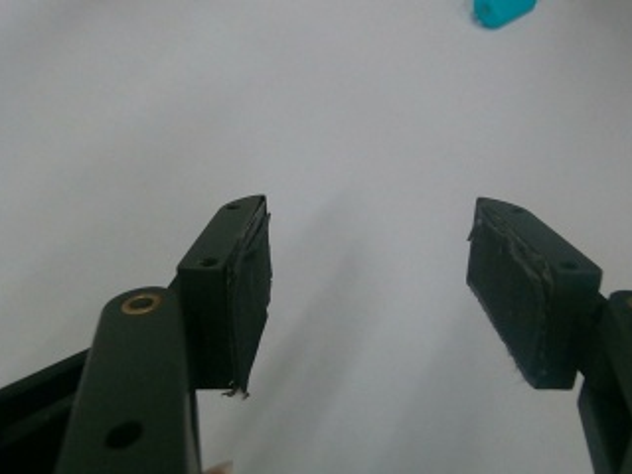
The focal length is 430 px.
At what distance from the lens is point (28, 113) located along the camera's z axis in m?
0.177

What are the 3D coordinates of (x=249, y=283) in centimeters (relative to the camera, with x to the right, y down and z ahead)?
(-1.4, 1.0, 9.1)

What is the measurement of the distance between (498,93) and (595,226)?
0.258ft

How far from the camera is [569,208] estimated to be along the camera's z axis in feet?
0.612

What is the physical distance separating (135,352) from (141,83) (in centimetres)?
15.4

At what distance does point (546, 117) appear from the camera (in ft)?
0.674

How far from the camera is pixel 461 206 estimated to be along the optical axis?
18.1 cm

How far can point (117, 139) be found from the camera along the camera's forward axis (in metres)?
0.177

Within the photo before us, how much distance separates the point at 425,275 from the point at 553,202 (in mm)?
74

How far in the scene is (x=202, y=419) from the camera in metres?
0.141

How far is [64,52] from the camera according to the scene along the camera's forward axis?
0.190m

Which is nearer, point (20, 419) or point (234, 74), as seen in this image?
point (20, 419)

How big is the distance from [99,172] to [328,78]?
106 mm

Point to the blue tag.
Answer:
(502,8)

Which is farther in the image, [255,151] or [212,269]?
[255,151]

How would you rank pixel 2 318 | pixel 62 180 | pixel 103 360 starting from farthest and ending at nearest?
pixel 62 180, pixel 2 318, pixel 103 360

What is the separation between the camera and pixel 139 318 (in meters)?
0.074

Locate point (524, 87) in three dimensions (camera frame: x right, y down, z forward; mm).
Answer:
(106, -76, 211)
